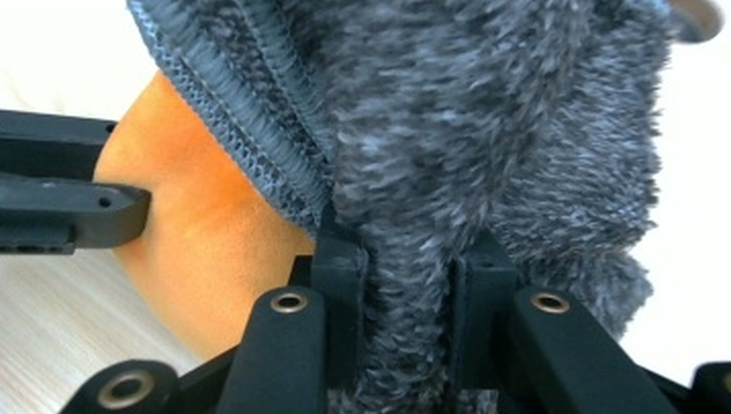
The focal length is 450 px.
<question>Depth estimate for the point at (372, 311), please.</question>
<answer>8.1 cm</answer>
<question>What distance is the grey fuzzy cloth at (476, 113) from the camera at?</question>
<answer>7.2 cm</answer>
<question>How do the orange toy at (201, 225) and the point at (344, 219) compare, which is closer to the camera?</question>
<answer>the point at (344, 219)</answer>
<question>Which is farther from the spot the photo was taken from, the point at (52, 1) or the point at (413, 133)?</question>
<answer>the point at (52, 1)</answer>
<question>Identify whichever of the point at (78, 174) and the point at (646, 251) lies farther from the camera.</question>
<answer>the point at (646, 251)</answer>
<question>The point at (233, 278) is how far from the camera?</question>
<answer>9.8 cm</answer>
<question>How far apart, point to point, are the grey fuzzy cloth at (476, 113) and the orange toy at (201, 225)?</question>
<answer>7.6 cm</answer>
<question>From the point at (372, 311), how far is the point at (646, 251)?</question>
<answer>18.7 cm</answer>
